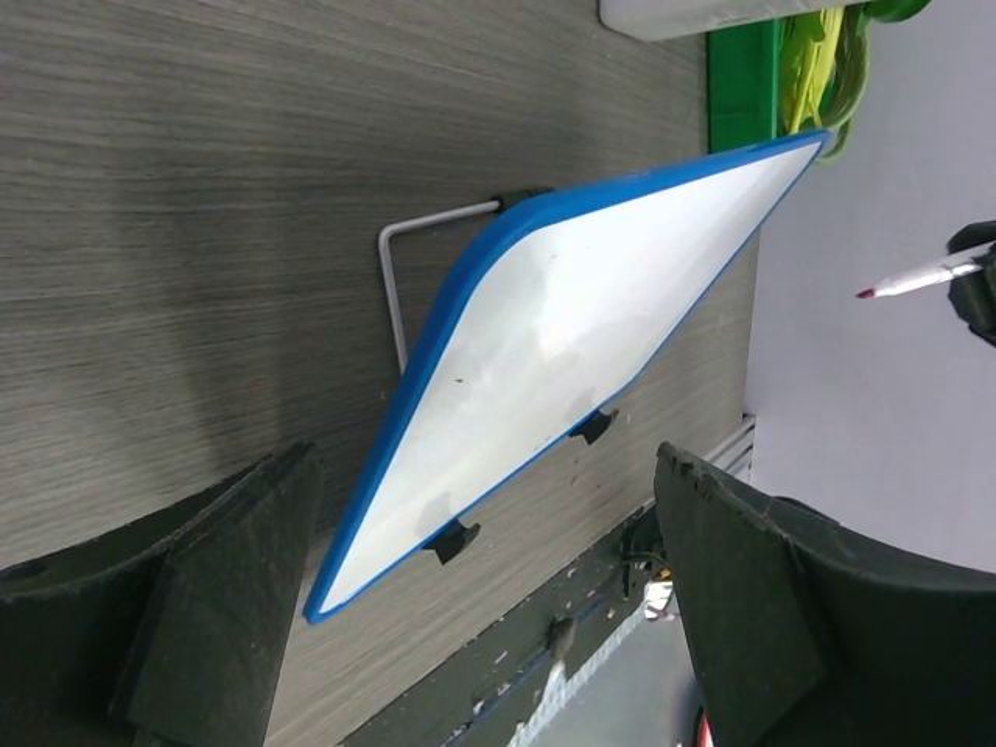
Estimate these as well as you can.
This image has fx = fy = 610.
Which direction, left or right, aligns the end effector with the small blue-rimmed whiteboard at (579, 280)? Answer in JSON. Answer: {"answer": "right"}
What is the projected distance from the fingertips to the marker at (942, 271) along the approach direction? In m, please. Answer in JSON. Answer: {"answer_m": 0.114}
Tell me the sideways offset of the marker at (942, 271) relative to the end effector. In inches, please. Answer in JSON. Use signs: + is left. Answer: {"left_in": -7.5}
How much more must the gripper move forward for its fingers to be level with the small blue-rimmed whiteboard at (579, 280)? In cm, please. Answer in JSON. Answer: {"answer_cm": 5.7}
